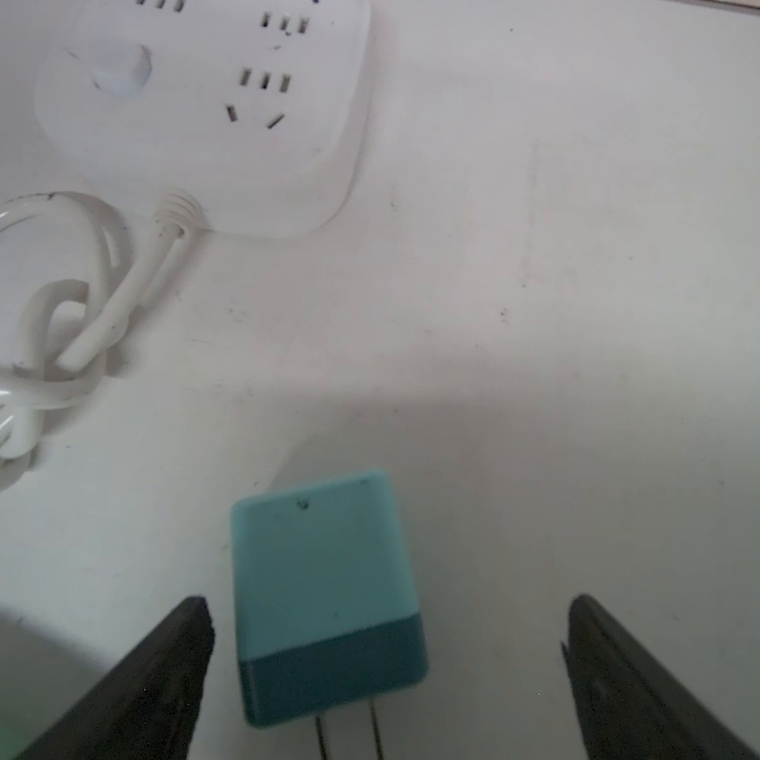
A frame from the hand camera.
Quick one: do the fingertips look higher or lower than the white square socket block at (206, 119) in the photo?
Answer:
lower
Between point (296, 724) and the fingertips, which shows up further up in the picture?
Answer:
the fingertips
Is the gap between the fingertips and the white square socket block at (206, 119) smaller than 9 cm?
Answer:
no
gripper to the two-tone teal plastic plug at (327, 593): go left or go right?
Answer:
left
